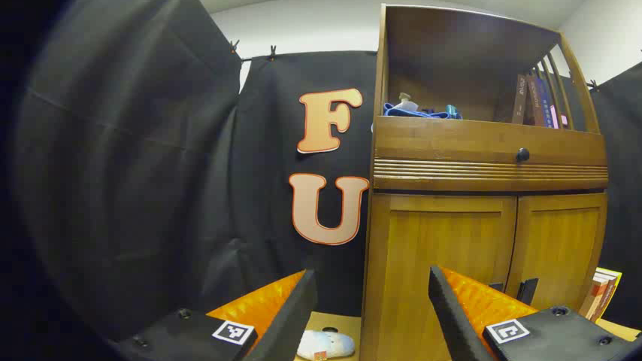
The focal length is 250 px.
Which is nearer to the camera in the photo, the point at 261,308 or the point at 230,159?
the point at 261,308

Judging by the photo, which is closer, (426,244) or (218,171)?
(426,244)

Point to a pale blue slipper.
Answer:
(326, 344)

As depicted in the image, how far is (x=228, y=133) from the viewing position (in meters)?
0.993

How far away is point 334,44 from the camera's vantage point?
3.798 feet

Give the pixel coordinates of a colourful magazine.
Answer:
[601, 293]

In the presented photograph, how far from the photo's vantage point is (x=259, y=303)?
0.353 ft

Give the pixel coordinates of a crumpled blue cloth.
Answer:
[417, 110]

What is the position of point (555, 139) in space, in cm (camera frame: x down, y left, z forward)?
(-8.6, -46.5, 30.5)

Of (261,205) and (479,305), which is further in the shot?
(261,205)

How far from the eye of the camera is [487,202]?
35.4 cm

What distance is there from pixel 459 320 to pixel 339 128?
0.942 m

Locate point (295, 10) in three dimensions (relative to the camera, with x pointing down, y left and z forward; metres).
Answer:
(-1.497, 0.298, 1.450)

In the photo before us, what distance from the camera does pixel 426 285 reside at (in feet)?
1.243

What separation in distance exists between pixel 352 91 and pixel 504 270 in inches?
37.44

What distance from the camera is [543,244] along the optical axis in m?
0.303

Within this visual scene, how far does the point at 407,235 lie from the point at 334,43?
1.251 meters

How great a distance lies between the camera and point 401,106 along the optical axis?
1.711 feet

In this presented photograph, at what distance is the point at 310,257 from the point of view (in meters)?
0.967

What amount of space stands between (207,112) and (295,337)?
1.011 m
